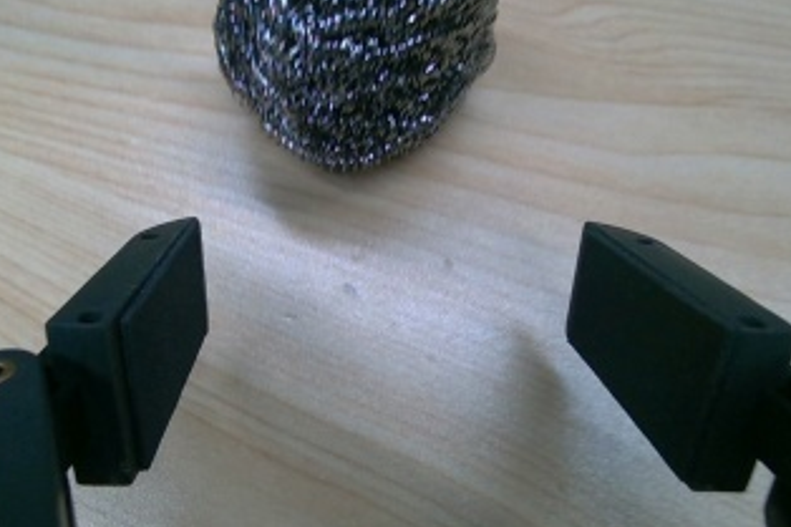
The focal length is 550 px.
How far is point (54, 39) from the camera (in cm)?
15.8
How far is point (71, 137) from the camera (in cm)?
14.1
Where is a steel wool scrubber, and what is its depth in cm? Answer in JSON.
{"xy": [356, 16], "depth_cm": 9.8}
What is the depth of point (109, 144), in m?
0.139
